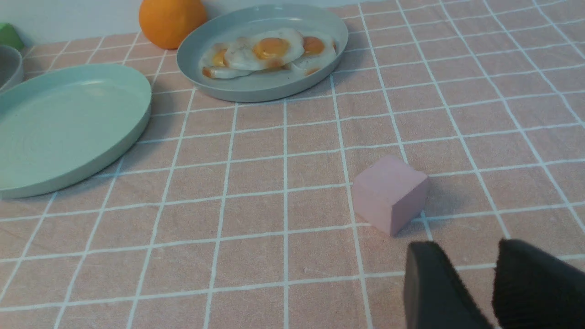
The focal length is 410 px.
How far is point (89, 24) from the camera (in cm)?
55.4
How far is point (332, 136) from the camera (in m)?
0.36
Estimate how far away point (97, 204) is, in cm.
33.4
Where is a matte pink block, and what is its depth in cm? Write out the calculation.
Position in the image: (390, 186)
Endpoints: (371, 224), (406, 163)
Size in pixels = sqrt((406 - 371)^2 + (224 - 163)^2) = 70 px
True size: about 4.7 cm
Depth = focal length * true size / size in pixels = 410 * 4.7 / 70 = 27.5 cm
